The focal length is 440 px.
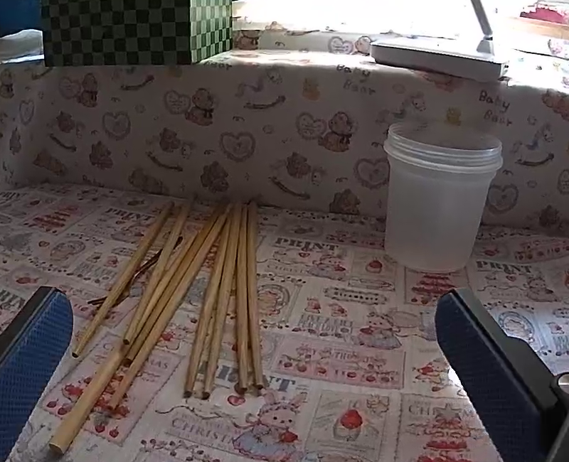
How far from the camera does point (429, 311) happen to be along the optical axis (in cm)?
29.3

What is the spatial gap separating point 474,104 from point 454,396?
0.842 feet

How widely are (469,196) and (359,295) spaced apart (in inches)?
4.29

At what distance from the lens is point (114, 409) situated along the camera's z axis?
201mm

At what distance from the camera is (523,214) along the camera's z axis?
1.290 feet

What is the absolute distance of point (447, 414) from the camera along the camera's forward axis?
8.11 inches

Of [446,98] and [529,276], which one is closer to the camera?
[529,276]

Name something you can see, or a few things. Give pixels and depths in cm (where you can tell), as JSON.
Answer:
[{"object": "clear plastic cup", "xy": [440, 204]}, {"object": "white desk lamp", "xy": [440, 57], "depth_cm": 34.7}]

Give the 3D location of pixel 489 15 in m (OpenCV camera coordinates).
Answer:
(0.192, -0.187, 0.331)

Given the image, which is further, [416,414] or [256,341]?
[256,341]

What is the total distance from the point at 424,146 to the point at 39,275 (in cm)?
30.4

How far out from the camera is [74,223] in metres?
0.38

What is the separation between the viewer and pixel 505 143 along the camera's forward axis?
36.4 cm

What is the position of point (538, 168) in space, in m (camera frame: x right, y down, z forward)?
(0.245, -0.051, 0.366)

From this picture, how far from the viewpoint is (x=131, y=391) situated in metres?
0.21

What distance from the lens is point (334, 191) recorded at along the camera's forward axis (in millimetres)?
419

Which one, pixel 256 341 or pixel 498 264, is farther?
pixel 498 264

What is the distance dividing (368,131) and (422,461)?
0.947ft
